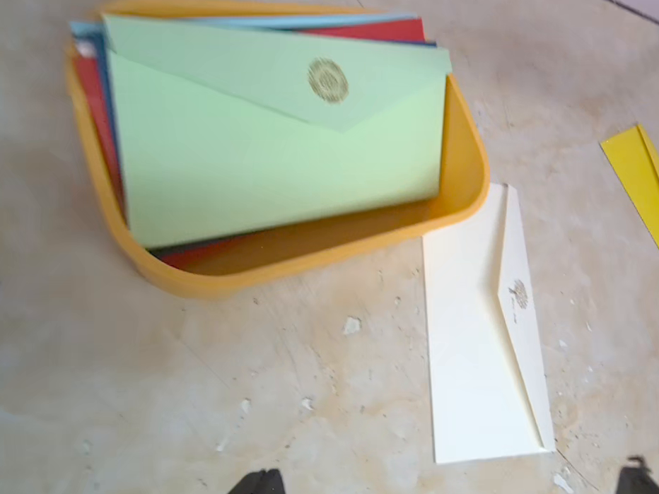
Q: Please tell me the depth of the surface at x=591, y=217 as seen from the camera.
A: approximately 45.3 centimetres
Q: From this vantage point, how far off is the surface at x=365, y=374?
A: approximately 32.2 centimetres
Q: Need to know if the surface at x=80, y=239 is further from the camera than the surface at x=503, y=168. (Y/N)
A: N
